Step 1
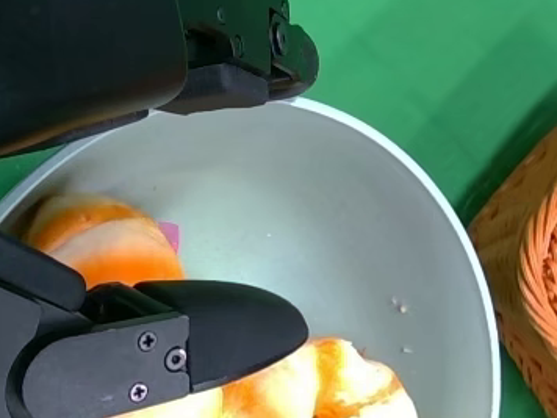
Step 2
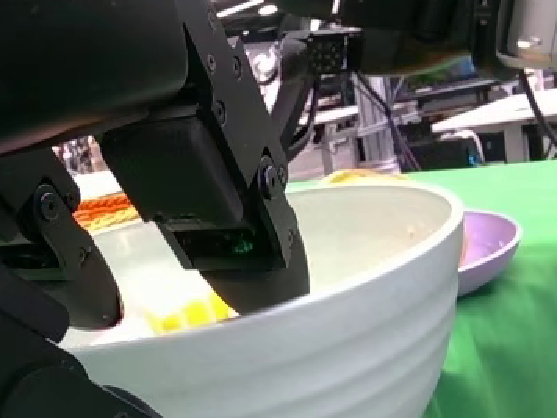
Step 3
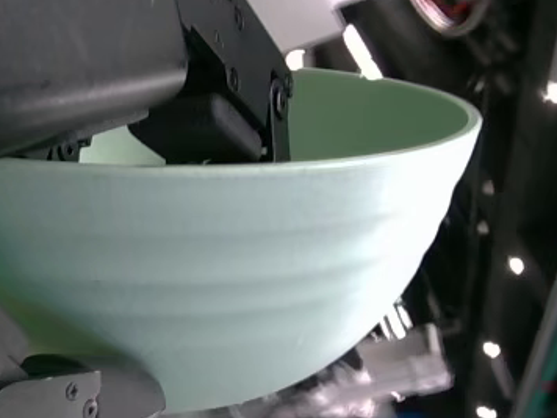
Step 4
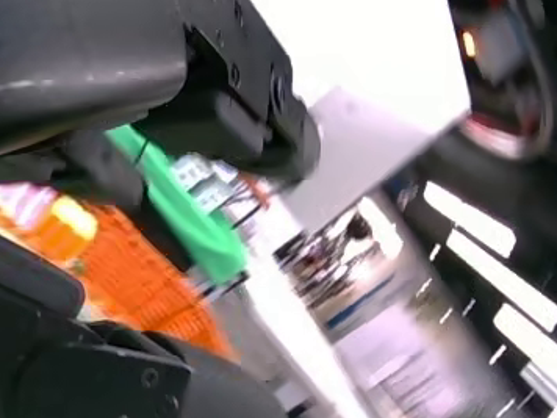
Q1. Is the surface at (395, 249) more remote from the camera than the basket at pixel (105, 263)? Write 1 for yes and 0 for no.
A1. 1

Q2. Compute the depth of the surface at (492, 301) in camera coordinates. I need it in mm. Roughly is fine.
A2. Roughly 5936 mm.

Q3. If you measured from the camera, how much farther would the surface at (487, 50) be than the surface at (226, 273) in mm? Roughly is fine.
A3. Roughly 3386 mm.

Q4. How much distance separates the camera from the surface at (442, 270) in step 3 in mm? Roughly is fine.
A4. Roughly 5904 mm.

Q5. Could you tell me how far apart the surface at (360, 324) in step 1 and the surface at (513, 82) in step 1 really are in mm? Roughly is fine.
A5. Roughly 180 mm.

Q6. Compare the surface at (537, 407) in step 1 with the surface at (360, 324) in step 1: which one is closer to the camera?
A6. The surface at (360, 324) in step 1.

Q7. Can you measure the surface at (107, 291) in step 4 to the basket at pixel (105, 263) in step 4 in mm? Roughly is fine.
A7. Roughly 23 mm.

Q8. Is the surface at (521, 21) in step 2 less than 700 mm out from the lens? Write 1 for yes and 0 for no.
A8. 1

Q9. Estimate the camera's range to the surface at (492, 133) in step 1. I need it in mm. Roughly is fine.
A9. Roughly 360 mm.

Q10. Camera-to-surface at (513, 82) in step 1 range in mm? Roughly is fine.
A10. Roughly 369 mm.

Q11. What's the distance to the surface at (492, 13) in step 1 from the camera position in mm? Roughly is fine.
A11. Roughly 362 mm.

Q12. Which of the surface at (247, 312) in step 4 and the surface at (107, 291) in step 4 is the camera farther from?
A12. The surface at (247, 312) in step 4.

